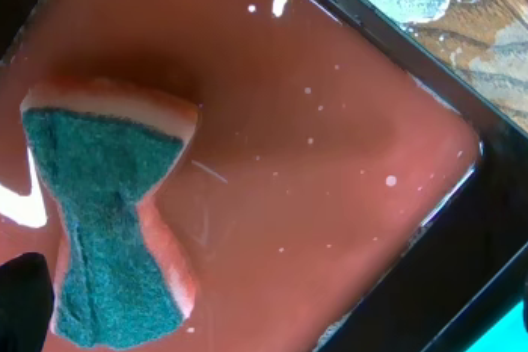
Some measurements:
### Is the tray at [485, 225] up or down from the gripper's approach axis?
The gripper should go down.

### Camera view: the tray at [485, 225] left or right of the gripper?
My answer: right.

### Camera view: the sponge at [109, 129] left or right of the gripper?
My answer: left.

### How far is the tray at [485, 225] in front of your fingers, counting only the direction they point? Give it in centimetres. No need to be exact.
That'd be 8 cm.

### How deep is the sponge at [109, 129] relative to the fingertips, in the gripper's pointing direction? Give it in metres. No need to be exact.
Approximately 0.06 m.

